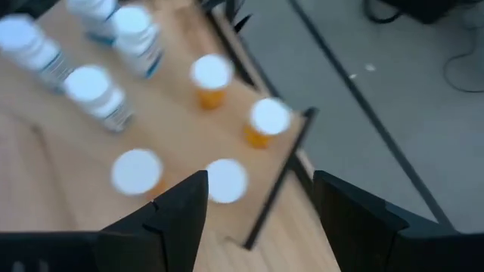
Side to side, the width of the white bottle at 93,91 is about 0.041 m.
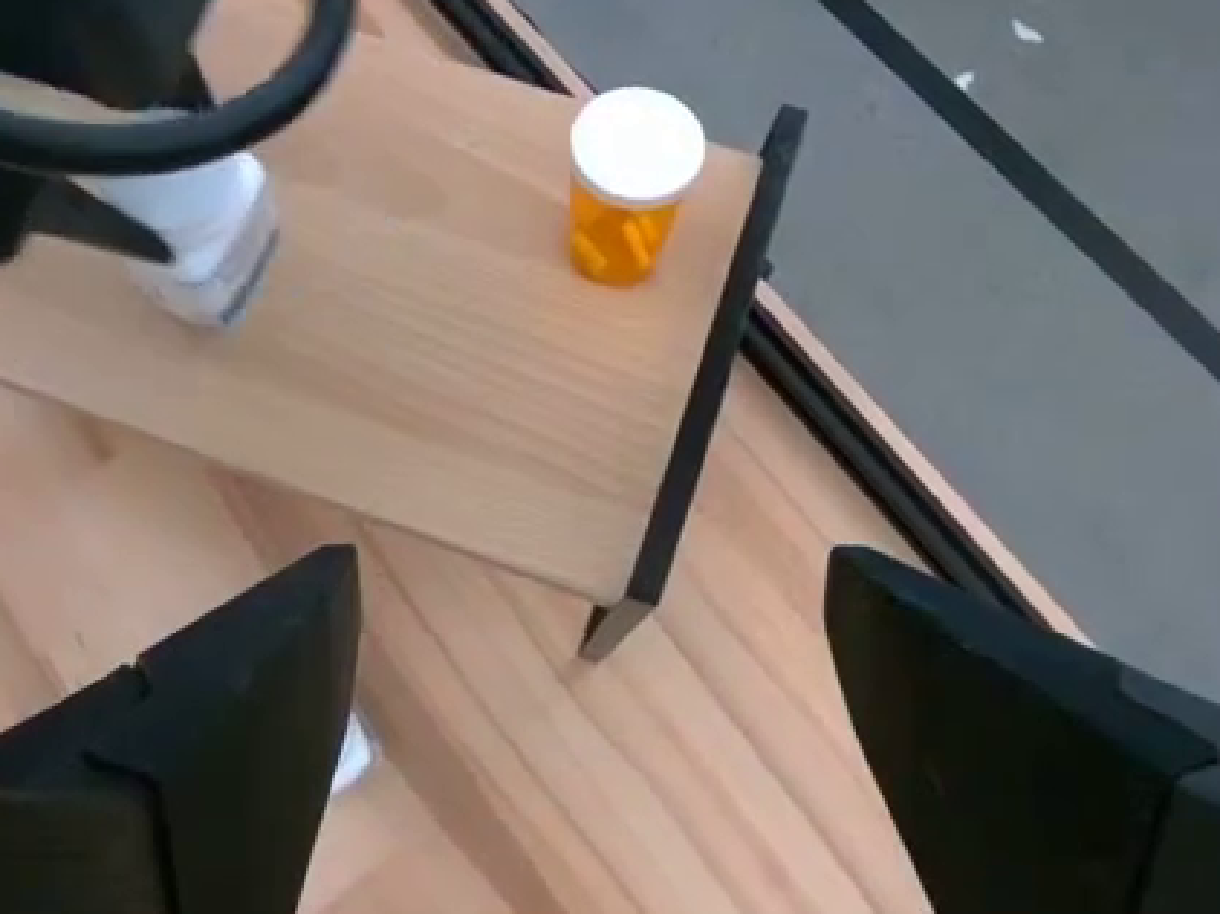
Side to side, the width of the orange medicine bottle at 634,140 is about 0.038 m.
